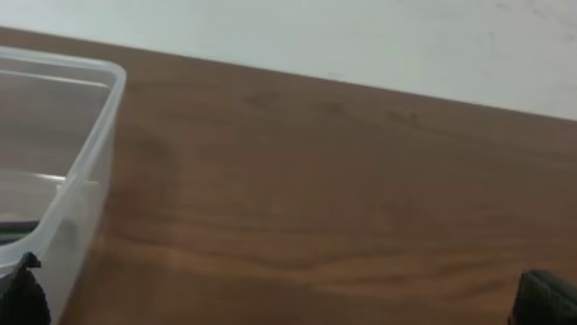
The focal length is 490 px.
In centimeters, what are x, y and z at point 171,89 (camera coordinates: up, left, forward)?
(8.0, 12.9, 53.2)

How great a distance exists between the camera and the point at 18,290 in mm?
89

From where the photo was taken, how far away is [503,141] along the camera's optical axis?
1.883ft

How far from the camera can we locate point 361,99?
59.8cm

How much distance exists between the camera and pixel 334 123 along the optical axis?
53.6cm

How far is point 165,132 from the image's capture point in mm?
458

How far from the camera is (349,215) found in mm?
408

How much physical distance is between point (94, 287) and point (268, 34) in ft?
1.25

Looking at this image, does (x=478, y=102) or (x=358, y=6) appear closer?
(x=358, y=6)

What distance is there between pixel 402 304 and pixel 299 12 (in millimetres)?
364

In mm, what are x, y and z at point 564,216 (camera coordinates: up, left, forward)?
(-50, -257, 466)

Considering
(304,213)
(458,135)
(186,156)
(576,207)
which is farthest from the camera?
(458,135)

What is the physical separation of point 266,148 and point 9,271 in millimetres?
298

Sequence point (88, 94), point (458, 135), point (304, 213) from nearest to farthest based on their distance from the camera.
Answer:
1. point (88, 94)
2. point (304, 213)
3. point (458, 135)

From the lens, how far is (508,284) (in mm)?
375

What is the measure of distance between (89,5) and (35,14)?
0.07m

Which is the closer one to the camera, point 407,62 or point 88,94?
point 88,94

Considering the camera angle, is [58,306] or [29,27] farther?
[29,27]

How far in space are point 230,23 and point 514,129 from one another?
1.215 ft

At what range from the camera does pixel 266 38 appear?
0.59 metres

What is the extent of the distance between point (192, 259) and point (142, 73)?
29.0 centimetres

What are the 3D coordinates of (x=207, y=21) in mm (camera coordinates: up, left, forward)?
(168, 97, 575)

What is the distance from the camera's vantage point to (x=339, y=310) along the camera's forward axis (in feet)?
1.06
